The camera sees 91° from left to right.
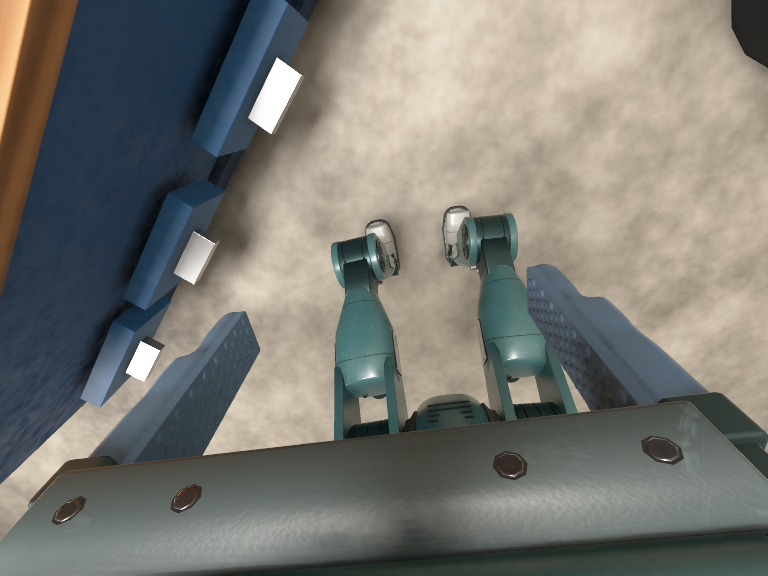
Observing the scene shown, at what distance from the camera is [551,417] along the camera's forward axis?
6.1cm

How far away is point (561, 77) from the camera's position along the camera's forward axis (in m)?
1.062

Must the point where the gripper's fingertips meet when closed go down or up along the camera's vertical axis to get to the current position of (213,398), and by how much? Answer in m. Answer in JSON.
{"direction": "down", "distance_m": 0.027}

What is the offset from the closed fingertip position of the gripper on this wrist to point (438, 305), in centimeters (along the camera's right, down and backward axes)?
(19.9, 5.5, -123.2)

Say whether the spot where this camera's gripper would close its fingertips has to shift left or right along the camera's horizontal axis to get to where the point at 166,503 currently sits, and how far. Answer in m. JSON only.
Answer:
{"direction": "left", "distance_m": 0.035}

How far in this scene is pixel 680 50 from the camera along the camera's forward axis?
1026 millimetres

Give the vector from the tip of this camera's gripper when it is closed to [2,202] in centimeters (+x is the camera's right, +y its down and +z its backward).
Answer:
(-41.0, -10.1, -25.5)

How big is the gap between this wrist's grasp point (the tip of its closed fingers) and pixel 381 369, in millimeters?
497

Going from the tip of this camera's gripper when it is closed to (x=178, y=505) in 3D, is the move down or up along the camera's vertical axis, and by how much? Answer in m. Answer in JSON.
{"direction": "down", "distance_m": 0.025}

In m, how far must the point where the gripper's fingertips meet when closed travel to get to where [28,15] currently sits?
0.417

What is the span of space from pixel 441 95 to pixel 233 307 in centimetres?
101.2

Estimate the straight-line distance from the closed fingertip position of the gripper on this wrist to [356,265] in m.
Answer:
0.619

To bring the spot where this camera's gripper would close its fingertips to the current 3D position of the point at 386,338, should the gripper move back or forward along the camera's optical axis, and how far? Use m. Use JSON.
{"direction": "forward", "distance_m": 0.512}

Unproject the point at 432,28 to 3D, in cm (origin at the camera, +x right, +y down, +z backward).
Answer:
(13.1, -69.9, -102.1)

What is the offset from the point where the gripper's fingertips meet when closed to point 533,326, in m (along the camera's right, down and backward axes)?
(0.243, 0.054, -0.466)

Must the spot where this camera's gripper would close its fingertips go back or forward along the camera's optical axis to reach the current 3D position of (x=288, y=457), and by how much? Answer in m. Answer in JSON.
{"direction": "back", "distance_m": 0.089}

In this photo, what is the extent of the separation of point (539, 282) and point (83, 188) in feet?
2.411

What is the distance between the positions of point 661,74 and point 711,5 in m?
0.175

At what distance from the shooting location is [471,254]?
755 mm

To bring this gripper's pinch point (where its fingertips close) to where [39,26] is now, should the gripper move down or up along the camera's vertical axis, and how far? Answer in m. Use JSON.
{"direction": "up", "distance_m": 0.239}
